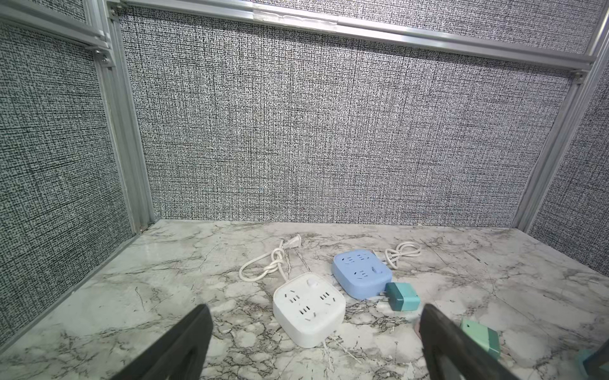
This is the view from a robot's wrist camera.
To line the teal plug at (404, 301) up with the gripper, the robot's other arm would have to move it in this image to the left.
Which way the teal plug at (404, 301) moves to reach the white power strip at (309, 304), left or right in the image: left.
